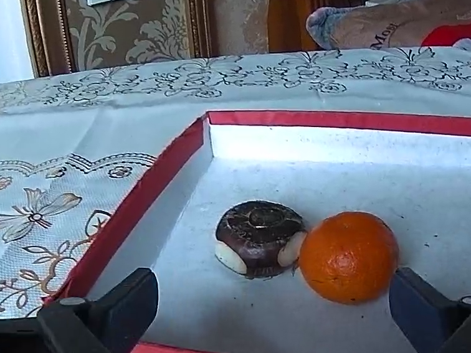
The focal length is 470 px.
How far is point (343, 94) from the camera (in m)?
0.432
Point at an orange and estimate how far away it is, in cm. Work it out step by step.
Pixel: (349, 256)
Opposite edges: (299, 257), (398, 257)
Span in pixels = 398 - 299 = 99 px
Physical span ≈ 4.3 cm
Depth = focal length · physical span / span in pixels = 470 · 4.3 / 99 = 20.4 cm
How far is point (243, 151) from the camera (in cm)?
32.0
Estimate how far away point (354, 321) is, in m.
0.192
